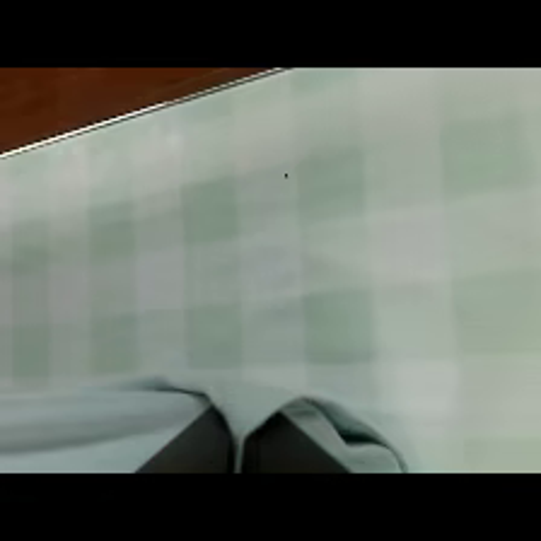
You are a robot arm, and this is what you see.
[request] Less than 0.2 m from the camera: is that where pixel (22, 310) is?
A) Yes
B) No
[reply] B
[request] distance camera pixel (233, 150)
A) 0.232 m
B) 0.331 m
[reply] B
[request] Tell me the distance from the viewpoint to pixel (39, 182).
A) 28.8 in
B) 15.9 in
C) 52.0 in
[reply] B
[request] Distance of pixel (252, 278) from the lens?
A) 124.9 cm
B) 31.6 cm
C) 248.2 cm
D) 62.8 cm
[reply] B
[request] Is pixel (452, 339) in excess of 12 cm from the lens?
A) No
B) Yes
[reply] B
